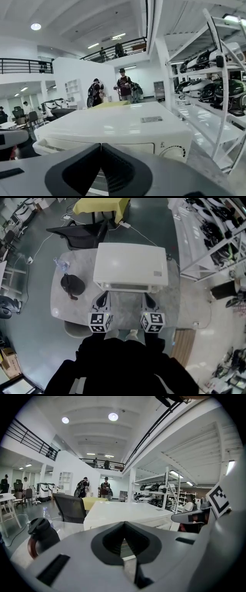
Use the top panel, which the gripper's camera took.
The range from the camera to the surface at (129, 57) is 513.8 centimeters.
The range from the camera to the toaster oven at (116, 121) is 22.4 centimeters.
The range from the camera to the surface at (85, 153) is 7.3 centimeters.
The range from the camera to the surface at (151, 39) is 310.7 centimeters.
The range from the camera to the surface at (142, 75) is 554.6 centimeters.
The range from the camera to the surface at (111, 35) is 517.1 centimeters.
